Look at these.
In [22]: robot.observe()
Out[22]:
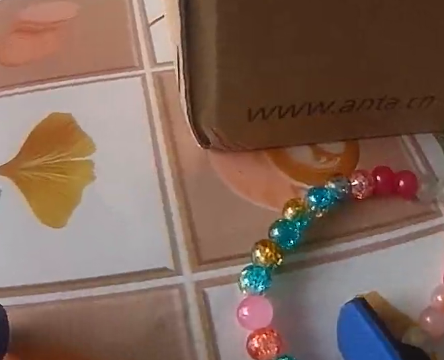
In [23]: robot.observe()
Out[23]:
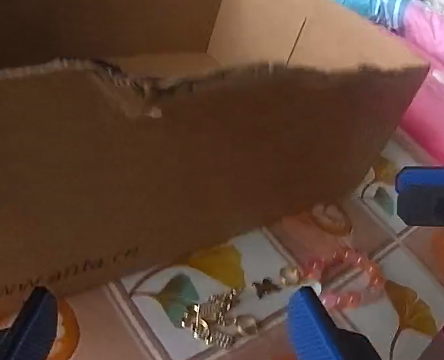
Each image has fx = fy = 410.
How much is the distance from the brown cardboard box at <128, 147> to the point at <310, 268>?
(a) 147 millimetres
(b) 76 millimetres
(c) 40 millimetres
a

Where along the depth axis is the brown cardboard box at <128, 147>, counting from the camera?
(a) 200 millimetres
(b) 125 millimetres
b

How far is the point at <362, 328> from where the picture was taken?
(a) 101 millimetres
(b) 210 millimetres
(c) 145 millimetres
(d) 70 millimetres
b

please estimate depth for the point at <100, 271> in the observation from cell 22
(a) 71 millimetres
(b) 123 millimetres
b

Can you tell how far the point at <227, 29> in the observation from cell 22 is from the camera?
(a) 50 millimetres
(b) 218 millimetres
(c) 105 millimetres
c

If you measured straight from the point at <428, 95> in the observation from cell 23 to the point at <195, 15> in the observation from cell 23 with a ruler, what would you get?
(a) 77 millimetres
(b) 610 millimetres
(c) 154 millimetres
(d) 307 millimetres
d

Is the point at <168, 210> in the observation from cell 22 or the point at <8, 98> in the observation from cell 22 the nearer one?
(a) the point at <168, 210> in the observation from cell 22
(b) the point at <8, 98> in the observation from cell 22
a

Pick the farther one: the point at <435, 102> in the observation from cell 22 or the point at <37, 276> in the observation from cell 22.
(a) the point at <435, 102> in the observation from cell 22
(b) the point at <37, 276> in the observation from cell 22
a

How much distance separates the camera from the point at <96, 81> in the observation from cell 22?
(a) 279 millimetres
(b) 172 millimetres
b

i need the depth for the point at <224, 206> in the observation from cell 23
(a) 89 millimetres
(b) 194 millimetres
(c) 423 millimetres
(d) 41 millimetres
b

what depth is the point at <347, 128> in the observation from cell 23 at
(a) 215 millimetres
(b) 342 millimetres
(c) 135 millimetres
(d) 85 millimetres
a

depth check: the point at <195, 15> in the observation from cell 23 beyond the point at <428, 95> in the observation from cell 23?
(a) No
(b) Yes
a

